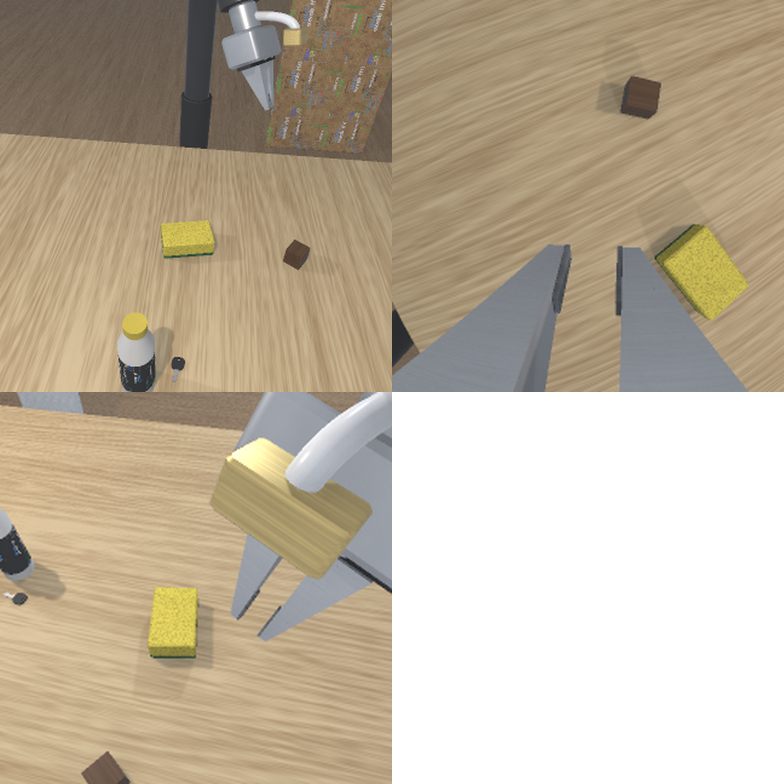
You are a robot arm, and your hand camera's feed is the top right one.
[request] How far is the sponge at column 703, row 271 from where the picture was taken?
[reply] About 335 mm.
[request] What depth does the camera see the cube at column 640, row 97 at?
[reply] About 329 mm.
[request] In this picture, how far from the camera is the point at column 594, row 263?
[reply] About 358 mm.
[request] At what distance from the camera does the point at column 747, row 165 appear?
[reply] About 378 mm.
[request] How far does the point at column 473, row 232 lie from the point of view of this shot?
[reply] About 345 mm.
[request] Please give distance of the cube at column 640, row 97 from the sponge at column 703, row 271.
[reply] About 194 mm.
